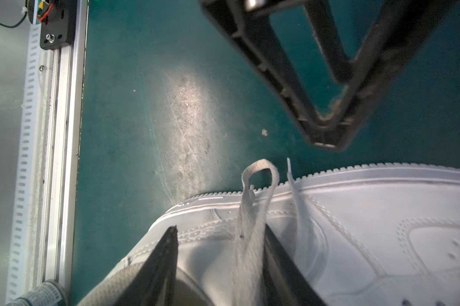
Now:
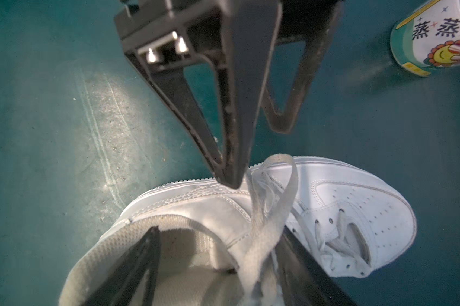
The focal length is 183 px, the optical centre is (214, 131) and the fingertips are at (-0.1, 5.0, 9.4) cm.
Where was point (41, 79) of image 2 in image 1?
[113, 75]
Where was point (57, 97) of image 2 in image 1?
[124, 90]
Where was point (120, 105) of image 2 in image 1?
[169, 95]
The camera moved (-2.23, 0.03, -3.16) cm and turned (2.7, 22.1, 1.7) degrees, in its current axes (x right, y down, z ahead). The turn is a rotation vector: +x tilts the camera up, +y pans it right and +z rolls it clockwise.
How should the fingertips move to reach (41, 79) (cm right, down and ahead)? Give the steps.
Same point in image 1: (113, 75)
Lens distortion: small
With the camera's turn undone = (113, 75) rotated by (-2.7, -22.1, -1.7) degrees = (-11, 70)
Parallax in x = -11 − 41 = -52 px
Pixels from centre = -11 − 214 = -225 px
Depth = (focal length × move right − pixels from centre × move ahead) / parallax = (183 × (-2.23) − (-225) × (-3.16)) / (-52) = (-408.09 − 711) / (-52) = -1119.09 / (-52) = 21.5 cm
Right of the camera ≈ -20.5 cm
Down from the camera ≈ -5.7 cm
Offset = (right, down, depth) − fingertips = (-20.5, -5.7, 21.5) − (-0.1, 5.0, 9.4) = (-20.4, -10.7, 12.1) cm
Between the fingers? no
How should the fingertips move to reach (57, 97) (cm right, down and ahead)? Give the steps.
Same point in image 1: (124, 90)
Lens distortion: small
With the camera's turn undone = (124, 90) rotated by (-2.7, -22.1, -1.7) degrees = (9, 91)
Parallax in x = 9 − 57 = -48 px
Pixels from centre = 9 − 214 = -205 px
Depth = (focal length × move right − pixels from centre × move ahead) / parallax = (183 × (-2.23) − (-205) × (-3.16)) / (-48) = (-408.09 − 647.8) / (-48) = -1055.89 / (-48) = 22.0 cm
Right of the camera ≈ -18.9 cm
Down from the camera ≈ -3.8 cm
Offset = (right, down, depth) − fingertips = (-18.9, -3.8, 22.0) − (-0.1, 5.0, 9.4) = (-18.8, -8.8, 12.6) cm
Between the fingers? no
